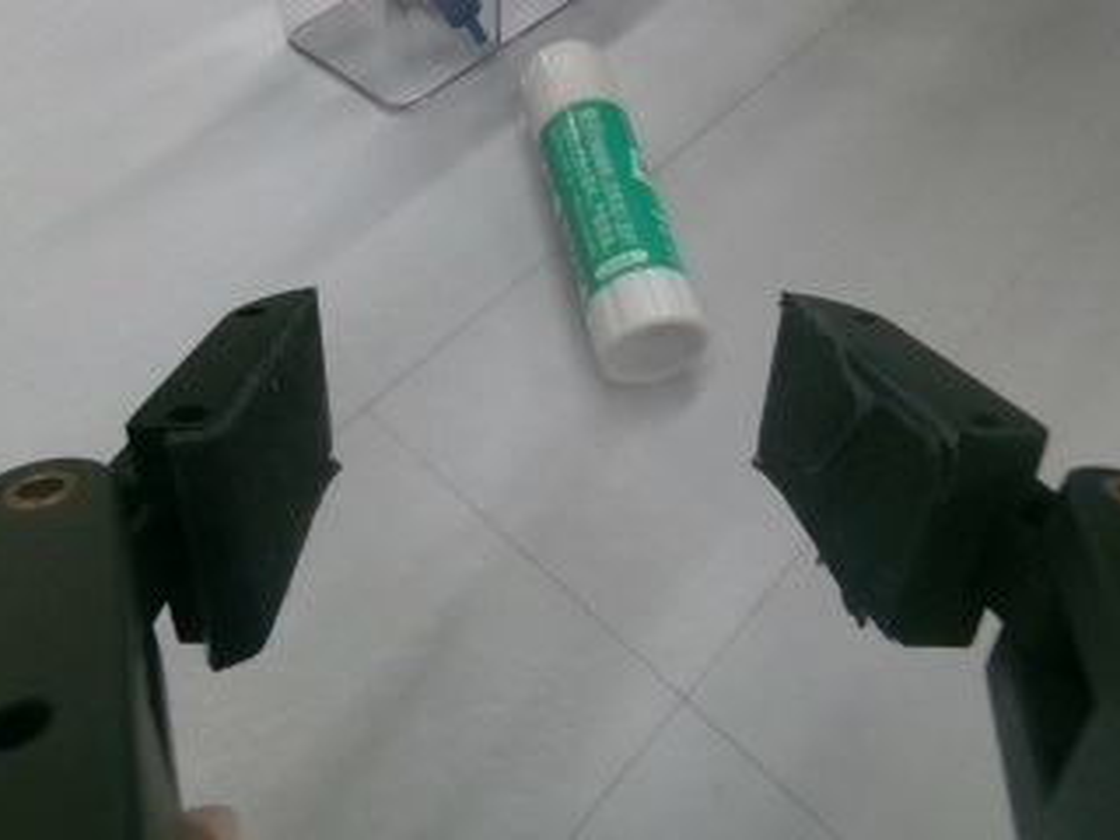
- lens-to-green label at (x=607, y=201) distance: 0.176 m
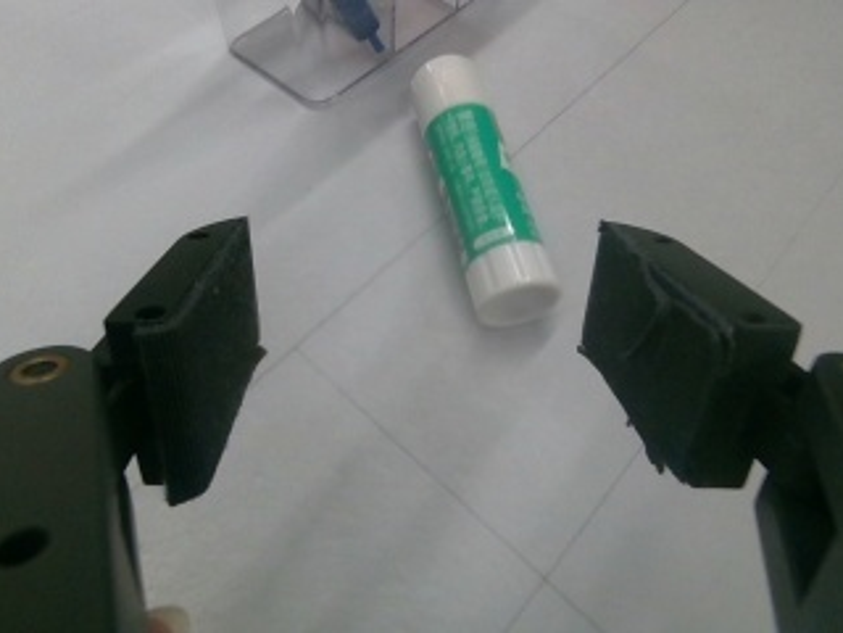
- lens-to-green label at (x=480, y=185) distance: 0.172 m
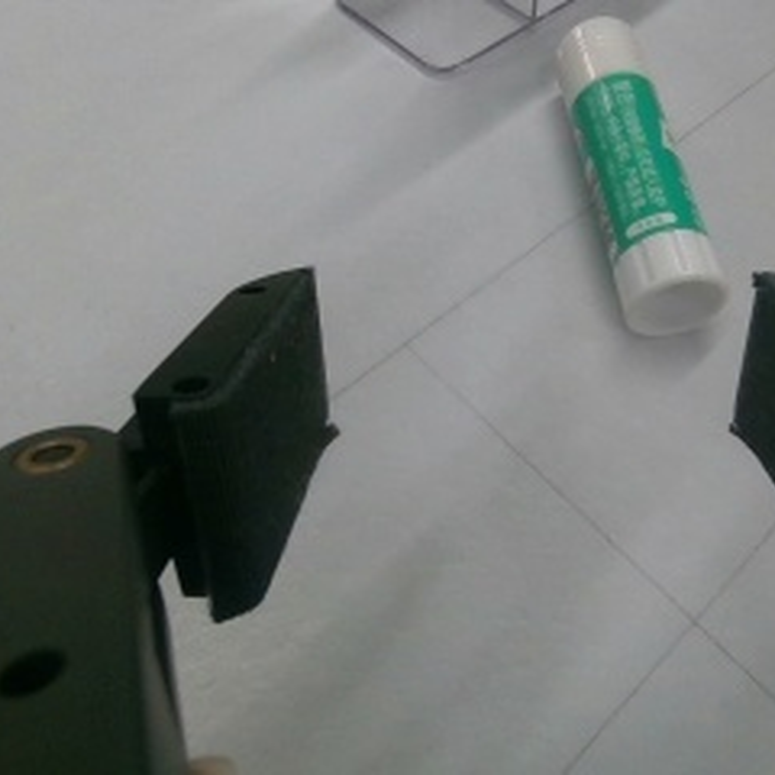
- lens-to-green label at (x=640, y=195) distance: 0.172 m
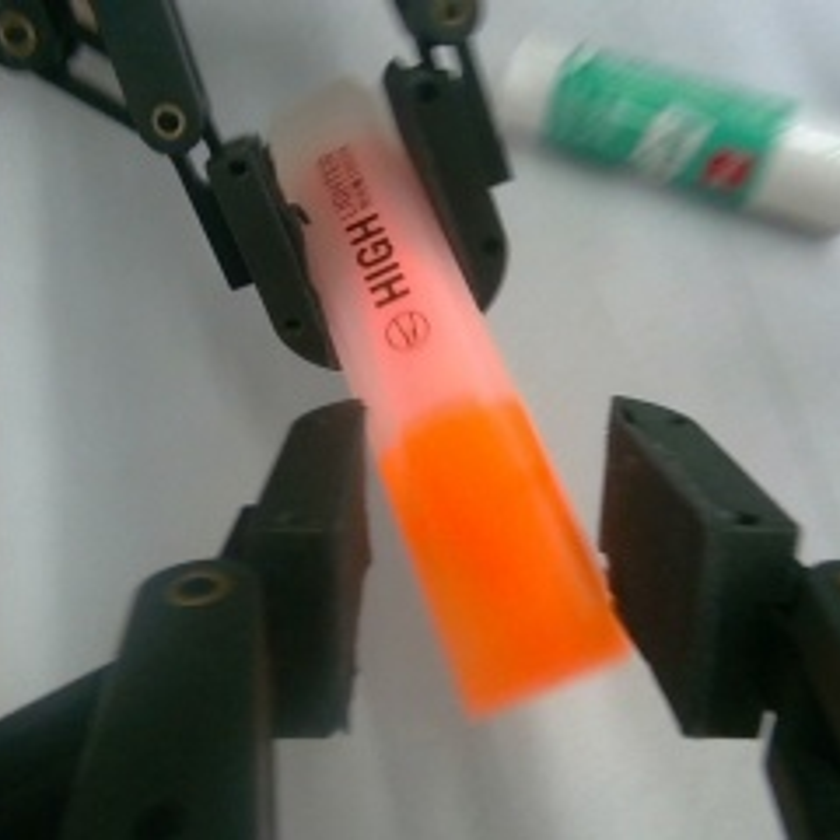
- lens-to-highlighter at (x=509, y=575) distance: 0.106 m
